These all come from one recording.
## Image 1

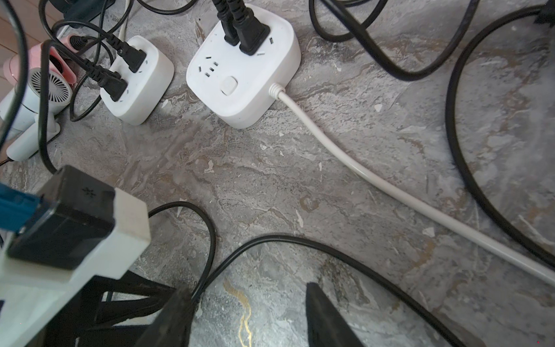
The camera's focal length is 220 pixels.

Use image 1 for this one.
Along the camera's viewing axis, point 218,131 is 23.0 cm out.
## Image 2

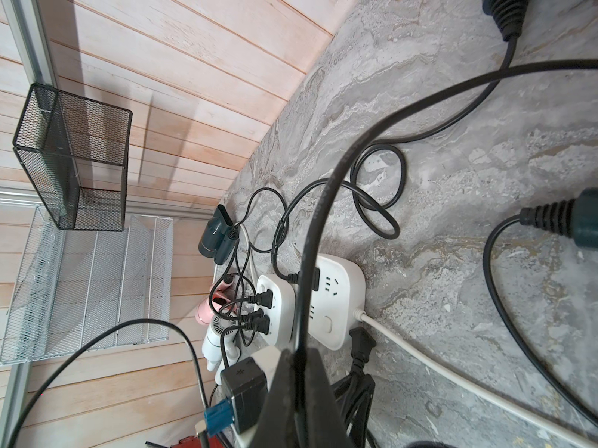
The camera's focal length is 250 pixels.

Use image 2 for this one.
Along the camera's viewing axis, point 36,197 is 70.0 cm out.
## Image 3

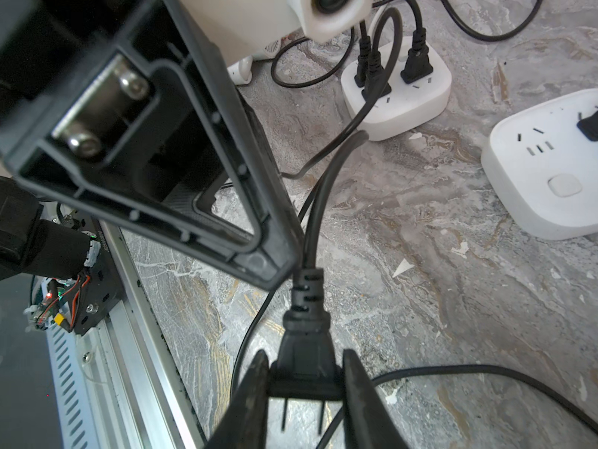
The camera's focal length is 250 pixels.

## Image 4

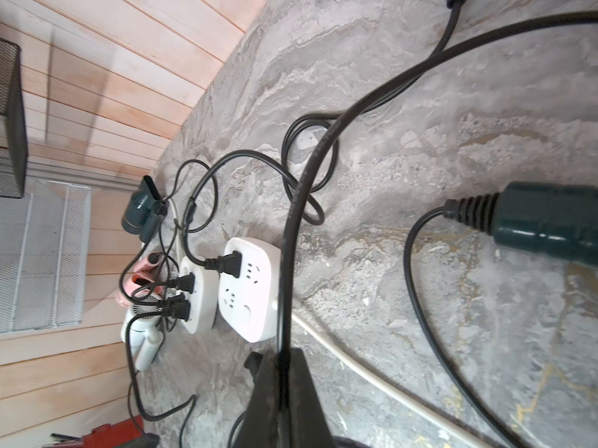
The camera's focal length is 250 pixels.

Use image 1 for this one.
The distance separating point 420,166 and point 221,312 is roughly 18.4 cm.
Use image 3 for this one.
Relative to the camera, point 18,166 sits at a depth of 7.5 cm.
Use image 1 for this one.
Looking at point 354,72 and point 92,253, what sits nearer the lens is point 92,253.
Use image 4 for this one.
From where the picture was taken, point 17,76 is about 35.0 cm away.
